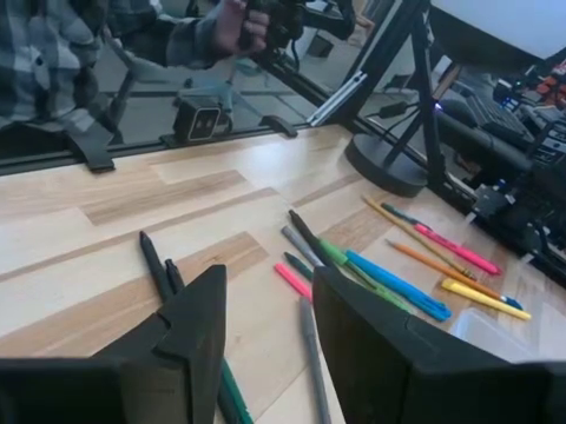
Which side of the blue pen seen at (434,306), left or right in the image, would need padding to protect it from a sideways knock against the green pen seen at (334,252)?
Left.
Numbering the items starting from the image's left edge, which gets number 1, the blue pen seen at (434,306) or the green pen seen at (334,252)?
The green pen.
